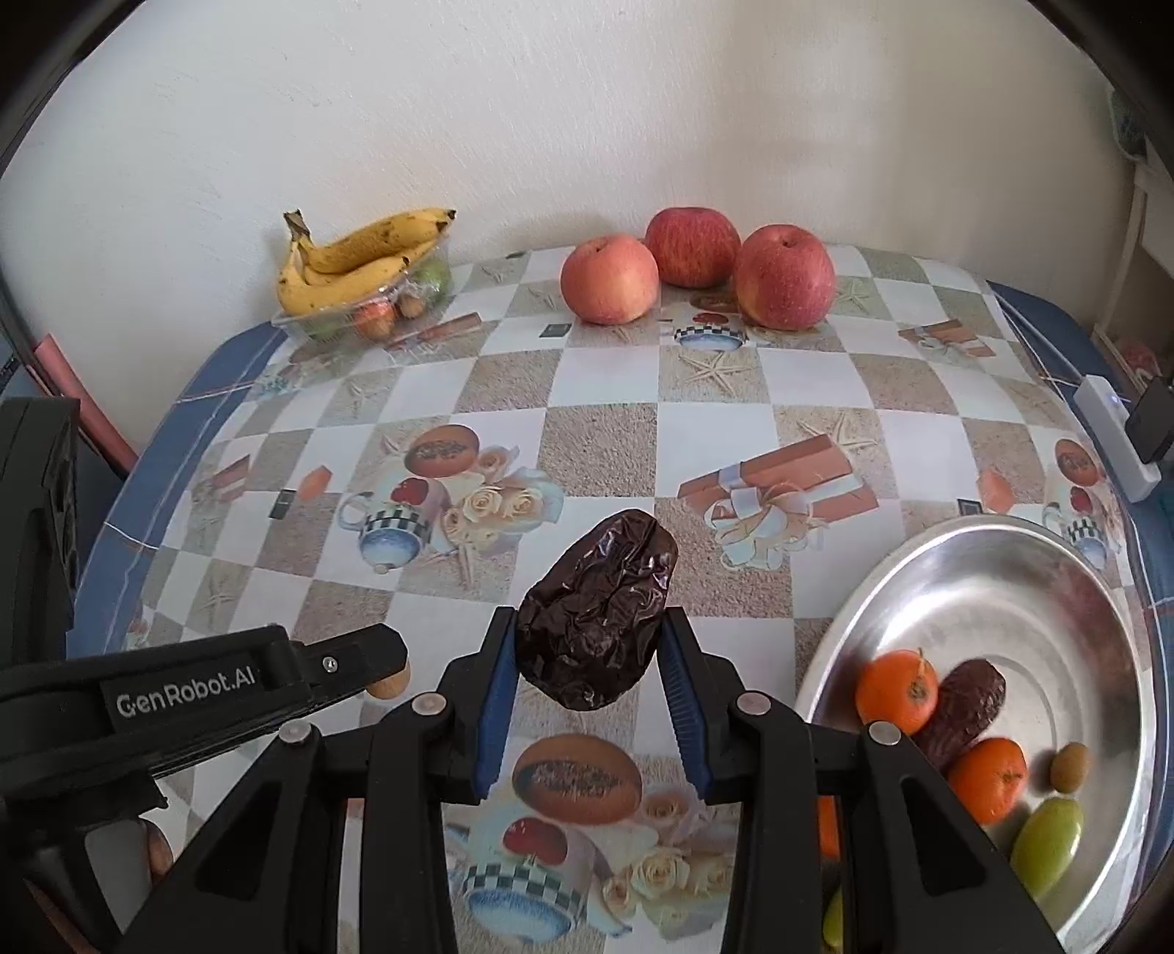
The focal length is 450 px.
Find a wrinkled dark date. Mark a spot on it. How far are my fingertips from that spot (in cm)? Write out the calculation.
Where the fingertips would meet: pixel (588, 628), depth ~ 12.9 cm
Wrinkled dark date: pixel (588, 621), depth ~ 10.4 cm
Ahead = object depth - fingertip depth = 10.4 - 12.9 = -2.5 cm
Right of the fingertips ~ 0.0 cm
Down from the fingertips ~ -0.9 cm
Straight-line distance = sqrt(ahead**2 + right**2 + down**2) = sqrt((-2.5)**2 + 0.0**2 + (-0.9)**2) = 2.7 cm
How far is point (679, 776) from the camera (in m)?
0.15
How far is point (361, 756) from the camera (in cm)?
6.5
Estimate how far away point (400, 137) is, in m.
0.31
